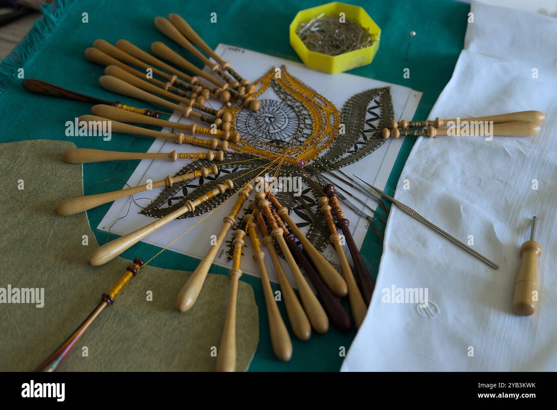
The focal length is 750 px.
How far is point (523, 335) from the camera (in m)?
0.41
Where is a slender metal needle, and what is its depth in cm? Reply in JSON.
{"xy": [432, 226], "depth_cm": 45.4}
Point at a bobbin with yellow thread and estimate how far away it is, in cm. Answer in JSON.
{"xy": [124, 193], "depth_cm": 46.6}
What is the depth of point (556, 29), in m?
0.55
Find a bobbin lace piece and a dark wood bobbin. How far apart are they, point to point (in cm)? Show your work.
Bobbin lace piece: pixel (292, 139), depth ≈ 50.4 cm
Dark wood bobbin: pixel (315, 280), depth ≈ 42.7 cm
Offset across the image ≈ 8.8 cm
Depth offset = 50.4 − 42.7 = 7.7 cm
Total distance = √(offset across the image² + depth offset²) = √(8.8² + 7.7²) = 11.7 cm
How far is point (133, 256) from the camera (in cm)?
45.0
